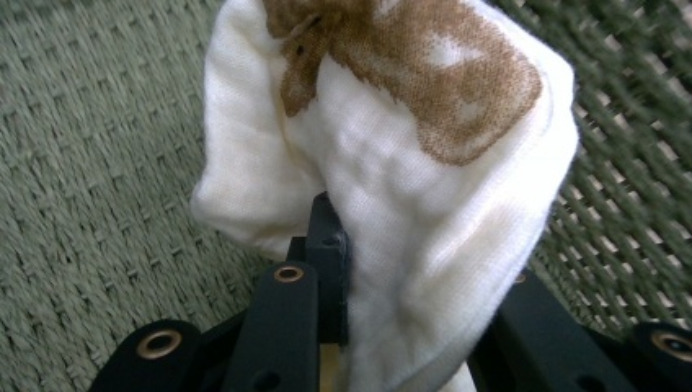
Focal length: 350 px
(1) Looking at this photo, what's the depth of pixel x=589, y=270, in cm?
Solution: 16.8
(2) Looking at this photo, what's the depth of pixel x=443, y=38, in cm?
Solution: 6.7
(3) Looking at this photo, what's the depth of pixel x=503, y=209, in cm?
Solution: 6.1
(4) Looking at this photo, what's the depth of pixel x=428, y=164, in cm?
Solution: 7.1
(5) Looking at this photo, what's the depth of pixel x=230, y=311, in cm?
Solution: 15.9
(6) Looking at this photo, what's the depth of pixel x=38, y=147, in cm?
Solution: 16.8
